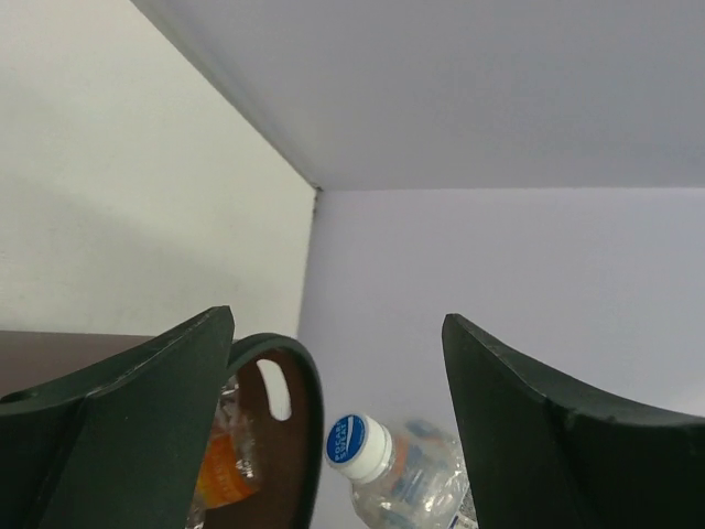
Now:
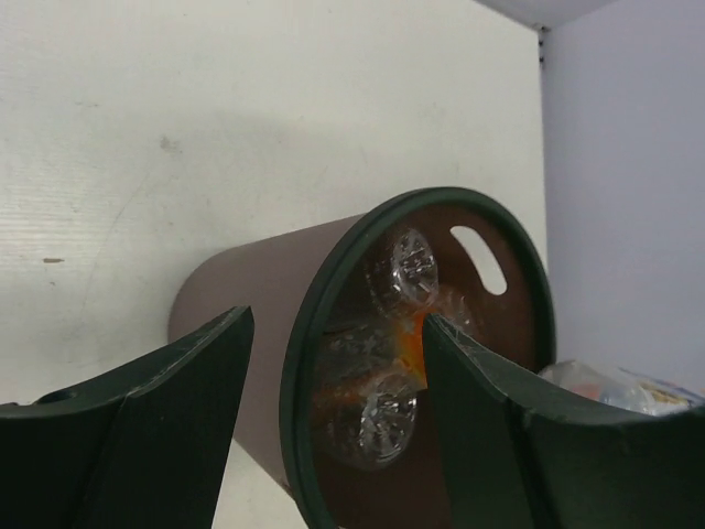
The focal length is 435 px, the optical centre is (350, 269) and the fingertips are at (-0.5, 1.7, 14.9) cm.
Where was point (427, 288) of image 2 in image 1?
[230, 411]
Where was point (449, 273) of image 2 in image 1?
[246, 399]
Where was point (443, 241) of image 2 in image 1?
[249, 370]
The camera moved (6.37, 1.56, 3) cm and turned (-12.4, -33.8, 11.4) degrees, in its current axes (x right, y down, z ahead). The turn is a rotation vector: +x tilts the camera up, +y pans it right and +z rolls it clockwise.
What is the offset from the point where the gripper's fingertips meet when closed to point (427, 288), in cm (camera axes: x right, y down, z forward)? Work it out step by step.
Match in image 1: (230, 411)
Lens distortion: small
With the camera's turn undone = (230, 411) rotated by (12.4, 33.8, -11.4) degrees = (515, 307)
Parallax in x = 515 − 427 = 88 px
Pixels from centre = 515 − 350 = 165 px
Depth = (focal length × move right − pixels from centre × move ahead) ÷ parallax = (435 × 6.37 − 165 × 3) ÷ 88 = (2770.95 − 495) ÷ 88 = 2275.95 ÷ 88 = 25.9 cm
Right of the camera = (x − centre x) × depth ÷ focal length = (427 − 350) × 25.9 ÷ 435 = 4.6 cm
Down from the camera = (y − centre y) × depth ÷ focal length = (288 − 269) × 25.9 ÷ 435 = 1.1 cm
From the fingertips = (right, down, depth) − fingertips = (4.6, 1.1, 25.9) − (-0.5, 1.7, 14.9) = (5.1, -0.6, 11.0) cm
Between the fingers? no
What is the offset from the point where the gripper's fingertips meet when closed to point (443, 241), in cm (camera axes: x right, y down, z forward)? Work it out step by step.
Match in image 1: (249, 370)
Lens distortion: small
With the camera's turn undone = (249, 370) rotated by (12.4, 33.8, -11.4) degrees = (527, 266)
Parallax in x = 527 − 443 = 84 px
Pixels from centre = 527 − 350 = 177 px
Depth = (focal length × move right − pixels from centre × move ahead) ÷ parallax = (435 × 6.37 − 177 × 3) ÷ 84 = (2770.95 − 531) ÷ 84 = 2239.95 ÷ 84 = 26.7 cm
Right of the camera = (x − centre x) × depth ÷ focal length = (443 − 350) × 26.7 ÷ 435 = 5.7 cm
Down from the camera = (y − centre y) × depth ÷ focal length = (241 − 269) × 26.7 ÷ 435 = -1.7 cm
From the fingertips = (right, down, depth) − fingertips = (5.7, -1.7, 26.7) − (-0.5, 1.7, 14.9) = (6.2, -3.4, 11.8) cm
Between the fingers? no
